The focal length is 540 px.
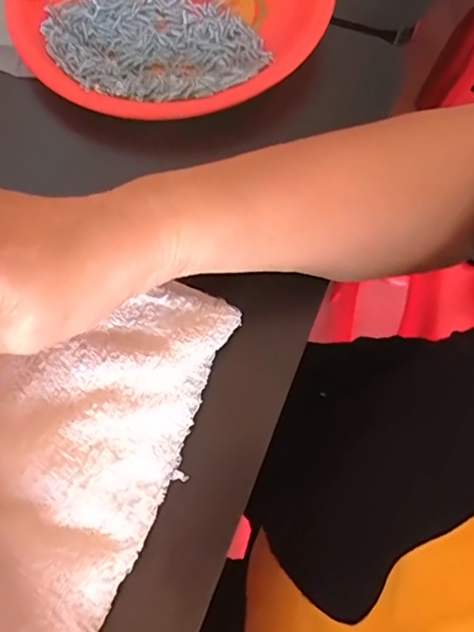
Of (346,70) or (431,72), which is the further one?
(431,72)

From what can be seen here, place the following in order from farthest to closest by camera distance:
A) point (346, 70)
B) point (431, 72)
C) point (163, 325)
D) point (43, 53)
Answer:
1. point (431, 72)
2. point (346, 70)
3. point (43, 53)
4. point (163, 325)

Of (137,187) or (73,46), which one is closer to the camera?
(137,187)

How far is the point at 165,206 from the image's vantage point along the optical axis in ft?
0.77

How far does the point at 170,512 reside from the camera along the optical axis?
266mm

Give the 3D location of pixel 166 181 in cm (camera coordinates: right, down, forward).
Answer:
(-3.3, -6.4, 25.0)

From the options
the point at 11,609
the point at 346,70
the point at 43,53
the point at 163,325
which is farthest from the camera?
the point at 346,70

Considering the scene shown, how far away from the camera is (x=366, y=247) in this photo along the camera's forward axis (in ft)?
0.93

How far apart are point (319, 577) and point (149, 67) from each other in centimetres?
33.5

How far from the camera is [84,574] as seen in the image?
0.24 metres

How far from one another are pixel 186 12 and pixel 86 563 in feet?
1.18

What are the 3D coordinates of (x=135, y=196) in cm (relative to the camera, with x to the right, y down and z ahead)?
(-4.6, -5.4, 23.9)

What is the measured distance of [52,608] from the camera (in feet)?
0.76

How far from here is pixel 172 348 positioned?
0.27 metres

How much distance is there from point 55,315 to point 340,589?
0.623 feet

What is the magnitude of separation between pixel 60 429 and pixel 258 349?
0.366 feet

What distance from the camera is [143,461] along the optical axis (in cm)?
26.0

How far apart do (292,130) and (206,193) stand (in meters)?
0.22

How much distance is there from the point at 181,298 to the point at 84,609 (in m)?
0.15

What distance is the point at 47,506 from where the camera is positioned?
0.818ft

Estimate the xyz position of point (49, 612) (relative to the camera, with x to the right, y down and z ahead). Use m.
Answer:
(-0.080, 0.126, 0.232)

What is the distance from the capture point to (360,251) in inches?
11.24

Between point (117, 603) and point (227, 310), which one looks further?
point (227, 310)
